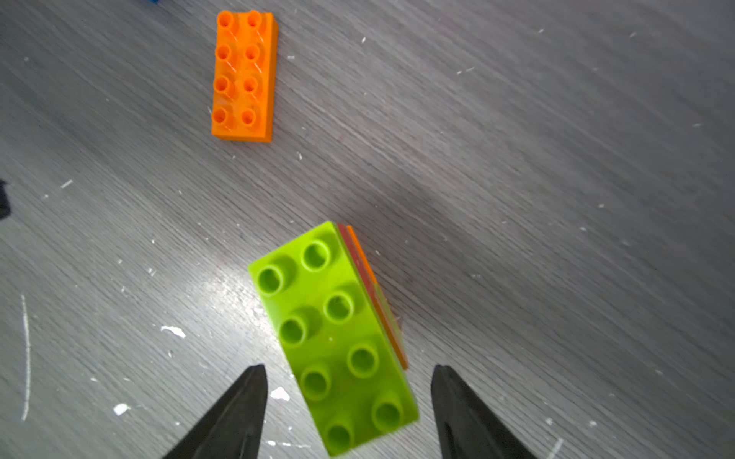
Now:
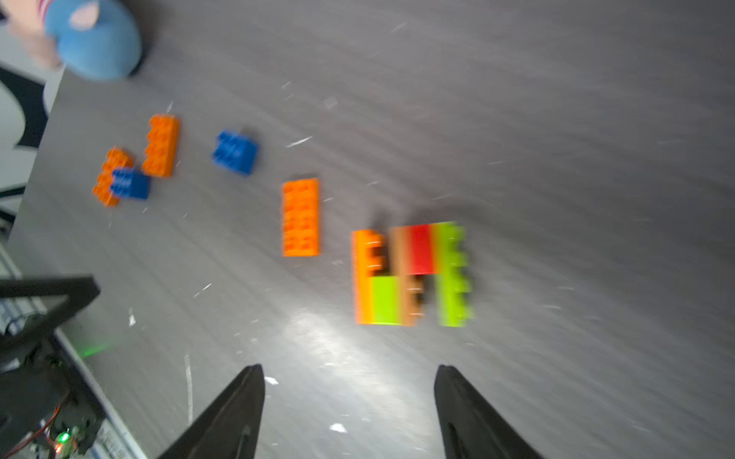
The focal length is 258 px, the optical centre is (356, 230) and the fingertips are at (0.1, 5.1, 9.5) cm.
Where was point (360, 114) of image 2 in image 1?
out of view
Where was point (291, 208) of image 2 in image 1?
[227, 54]
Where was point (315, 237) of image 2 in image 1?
[264, 111]
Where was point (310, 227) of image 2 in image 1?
[257, 91]
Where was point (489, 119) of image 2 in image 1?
out of view
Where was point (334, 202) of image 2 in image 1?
[300, 63]
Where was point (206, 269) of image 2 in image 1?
[67, 154]
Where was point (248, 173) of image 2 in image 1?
[154, 1]
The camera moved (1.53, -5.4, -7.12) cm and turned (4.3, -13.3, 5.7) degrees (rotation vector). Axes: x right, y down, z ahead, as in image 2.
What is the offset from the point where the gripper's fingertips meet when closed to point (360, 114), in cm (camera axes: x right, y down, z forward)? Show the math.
Match in image 1: out of view, so can't triangulate
Estimated depth ≈ 22.7 cm
Right of the camera ≈ 0.3 cm
Down from the camera ≈ -9.6 cm
Offset = (right, down, depth) - fingertips = (0.3, -9.6, 22.7) - (0.1, 5.1, 9.5) = (0.2, -14.7, 13.2) cm
Between the fingers? no
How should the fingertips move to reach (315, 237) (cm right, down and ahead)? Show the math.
Match in image 1: (264, 111)
Lens distortion: small
With the camera's turn undone = (264, 111) rotated by (-4.3, 13.3, -5.7) degrees = (320, 146)
Shift in y = 146 - 237 = -91 px
Pixels from centre = 146 - 230 = -84 px
Depth = (focal length × move down - pixels from centre × move ahead) / shift = (258 × (-5.4) - (-84) × (-7.12)) / (-91) = (-1393.2 - 598.08) / (-91) = -1991.28 / (-91) = 21.9 cm
Right of the camera = (x - centre x) × depth / focal length = (315 - 356) × 21.9 / 258 = -3.5 cm
Down from the camera = (y - centre y) × depth / focal length = (237 - 230) × 21.9 / 258 = 0.6 cm
Offset = (right, down, depth) - fingertips = (-3.5, 0.6, 21.9) - (0.1, 5.1, 9.5) = (-3.6, -4.5, 12.4) cm
Between the fingers? no
